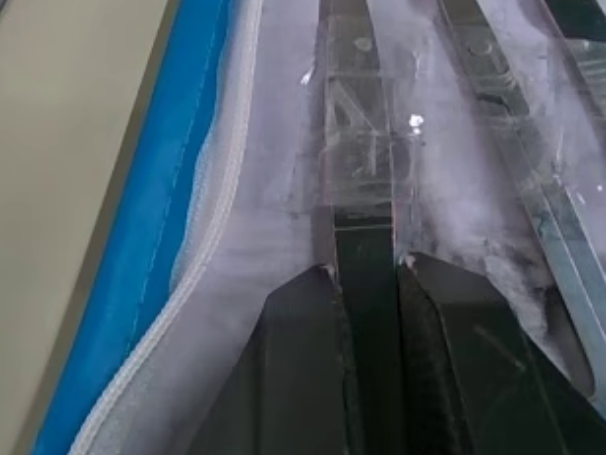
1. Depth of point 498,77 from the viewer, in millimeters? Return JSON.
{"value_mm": 125}
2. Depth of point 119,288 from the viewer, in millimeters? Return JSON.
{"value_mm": 105}
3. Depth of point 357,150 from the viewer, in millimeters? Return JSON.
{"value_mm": 113}
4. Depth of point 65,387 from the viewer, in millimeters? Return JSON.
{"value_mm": 99}
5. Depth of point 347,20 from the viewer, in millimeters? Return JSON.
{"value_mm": 128}
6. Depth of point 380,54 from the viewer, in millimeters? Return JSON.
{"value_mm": 125}
